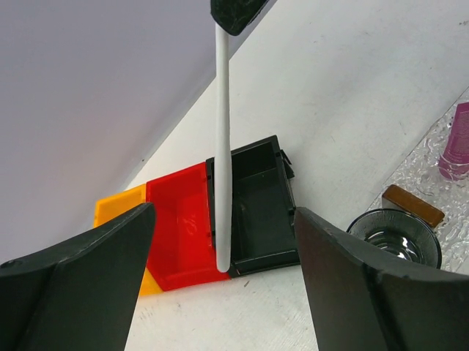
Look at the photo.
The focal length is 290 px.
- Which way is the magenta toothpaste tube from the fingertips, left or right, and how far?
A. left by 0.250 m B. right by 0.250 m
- B
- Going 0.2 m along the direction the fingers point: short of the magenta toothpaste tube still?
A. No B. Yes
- A
